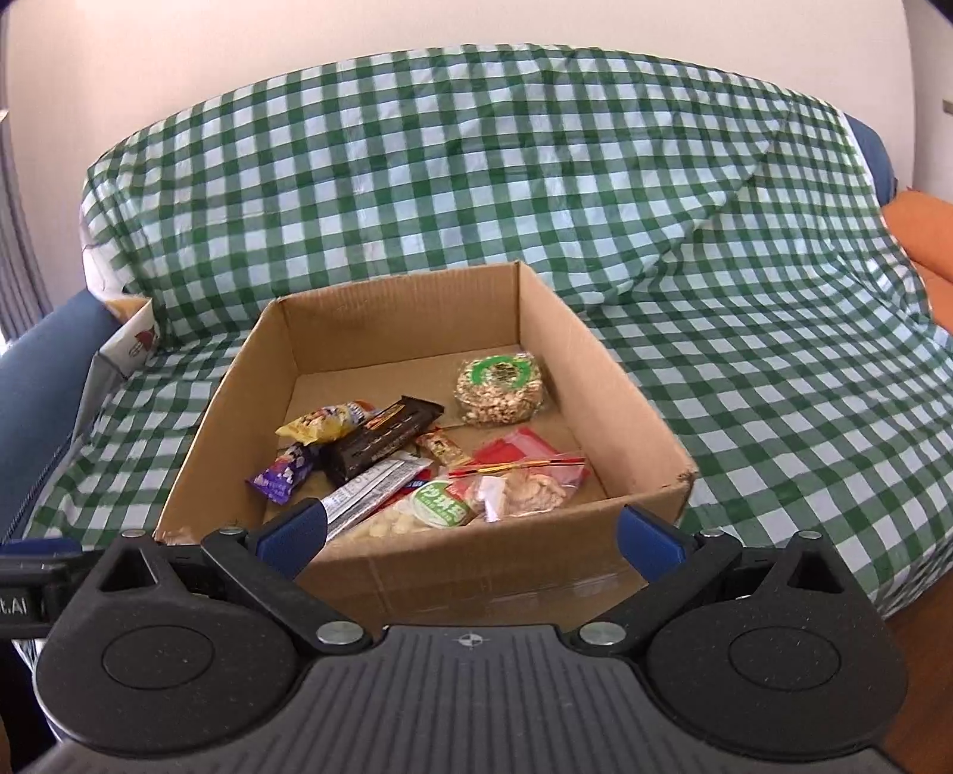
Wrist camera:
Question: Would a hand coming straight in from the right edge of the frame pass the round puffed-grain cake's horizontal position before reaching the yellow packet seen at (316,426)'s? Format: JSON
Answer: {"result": "yes"}

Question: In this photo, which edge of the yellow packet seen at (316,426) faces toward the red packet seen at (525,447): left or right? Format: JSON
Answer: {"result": "right"}

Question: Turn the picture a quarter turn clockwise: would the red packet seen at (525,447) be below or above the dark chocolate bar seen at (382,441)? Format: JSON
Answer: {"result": "below"}

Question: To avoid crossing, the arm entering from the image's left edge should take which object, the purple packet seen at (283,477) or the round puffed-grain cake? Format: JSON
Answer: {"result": "the purple packet"}

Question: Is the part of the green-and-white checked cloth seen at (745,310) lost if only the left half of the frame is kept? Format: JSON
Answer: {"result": "yes"}

